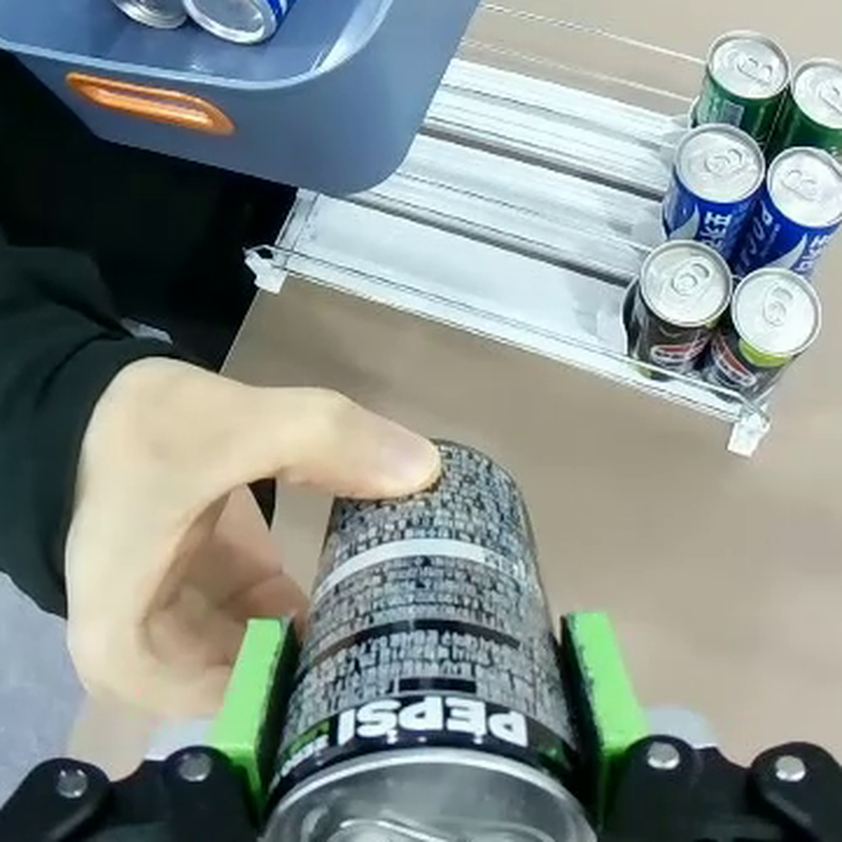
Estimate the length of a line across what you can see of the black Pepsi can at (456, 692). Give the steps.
Actual size ~ 4.5 cm
Edges: (288, 692), (567, 692)
Size in pixels = 567 - 288 = 279 px
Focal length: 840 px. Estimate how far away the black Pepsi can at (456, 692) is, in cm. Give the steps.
Depth = focal length * actual size / size in pixels = 840 * 4.5 / 279 = 13.5 cm
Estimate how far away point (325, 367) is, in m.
0.600
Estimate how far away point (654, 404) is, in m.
0.558
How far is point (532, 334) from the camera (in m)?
0.576
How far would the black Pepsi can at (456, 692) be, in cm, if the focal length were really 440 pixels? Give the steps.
Depth = focal length * actual size / size in pixels = 440 * 4.5 / 279 = 7.1 cm
